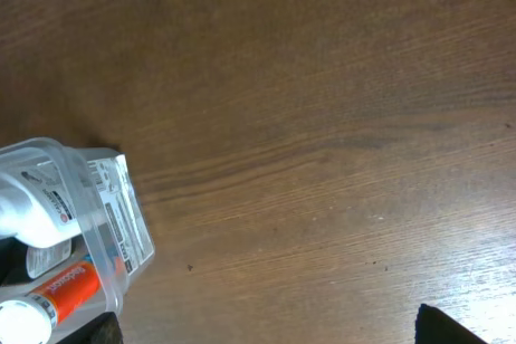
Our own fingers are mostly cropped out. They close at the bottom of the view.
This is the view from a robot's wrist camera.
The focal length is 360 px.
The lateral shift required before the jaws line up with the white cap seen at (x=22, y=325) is 13 cm left.
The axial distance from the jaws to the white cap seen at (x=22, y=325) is 8 cm.
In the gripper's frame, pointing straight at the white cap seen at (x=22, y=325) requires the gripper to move down.
